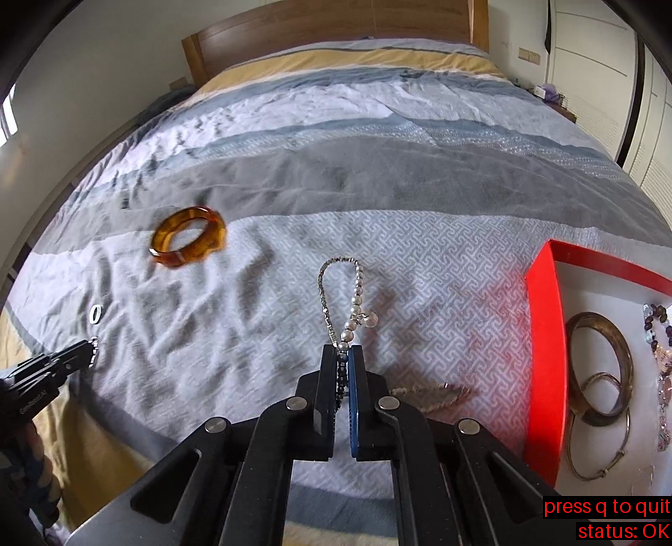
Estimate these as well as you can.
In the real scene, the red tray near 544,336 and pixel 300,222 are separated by 18.4 cm, point to point.
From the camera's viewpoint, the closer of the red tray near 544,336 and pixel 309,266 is the red tray near 544,336.
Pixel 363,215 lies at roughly 19.1 cm from the camera.
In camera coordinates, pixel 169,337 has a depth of 15.5 cm.
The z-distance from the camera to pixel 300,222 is 19.8 cm.
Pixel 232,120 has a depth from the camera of 45.9 cm.
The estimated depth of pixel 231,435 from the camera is 6.4 cm.
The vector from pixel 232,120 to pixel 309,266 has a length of 51.4 cm.
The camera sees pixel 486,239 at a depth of 16.3 cm.
